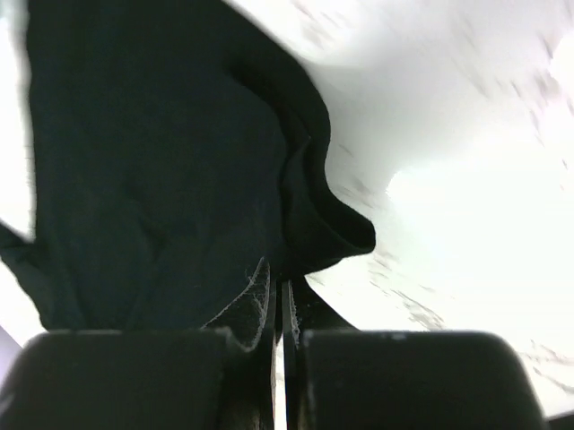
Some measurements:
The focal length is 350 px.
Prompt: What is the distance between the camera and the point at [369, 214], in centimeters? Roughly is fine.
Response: 21 centimeters

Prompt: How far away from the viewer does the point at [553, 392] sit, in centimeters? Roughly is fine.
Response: 20 centimeters

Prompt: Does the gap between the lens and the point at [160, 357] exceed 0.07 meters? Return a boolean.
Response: False

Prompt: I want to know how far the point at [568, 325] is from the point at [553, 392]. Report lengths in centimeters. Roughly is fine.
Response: 5 centimeters

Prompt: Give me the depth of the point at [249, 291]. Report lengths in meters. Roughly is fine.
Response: 0.10 meters

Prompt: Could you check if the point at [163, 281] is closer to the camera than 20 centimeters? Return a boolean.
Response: False

